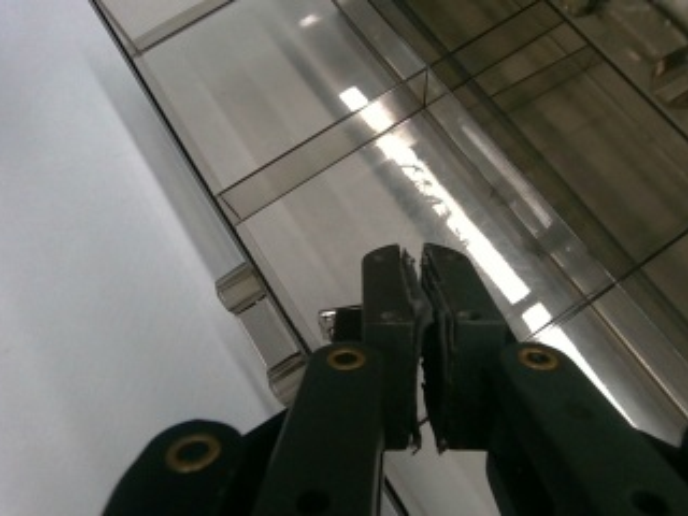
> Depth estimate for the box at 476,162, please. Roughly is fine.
Its depth is about 17 cm.
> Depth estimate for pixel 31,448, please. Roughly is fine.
Its depth is about 14 cm.
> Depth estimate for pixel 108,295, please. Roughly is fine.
Its depth is about 16 cm.
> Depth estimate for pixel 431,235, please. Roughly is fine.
Its depth is about 16 cm.
